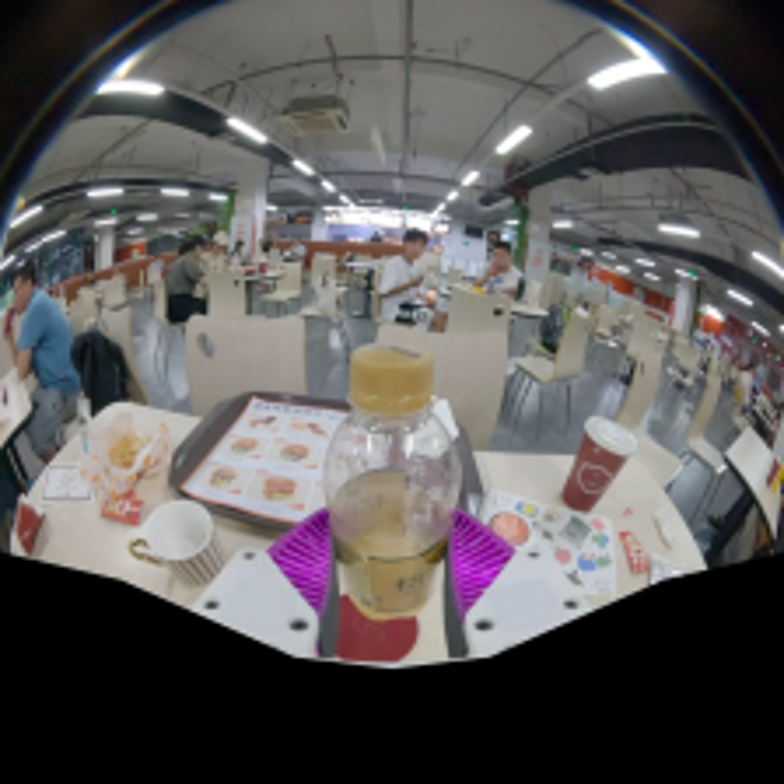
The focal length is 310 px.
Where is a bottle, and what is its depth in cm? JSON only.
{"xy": [393, 474], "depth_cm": 9.1}
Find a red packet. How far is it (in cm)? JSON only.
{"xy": [631, 540], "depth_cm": 29.9}
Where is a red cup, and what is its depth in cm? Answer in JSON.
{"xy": [607, 449], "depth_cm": 31.7}
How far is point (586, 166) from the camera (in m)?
2.74
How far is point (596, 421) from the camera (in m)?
0.36
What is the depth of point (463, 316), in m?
1.58
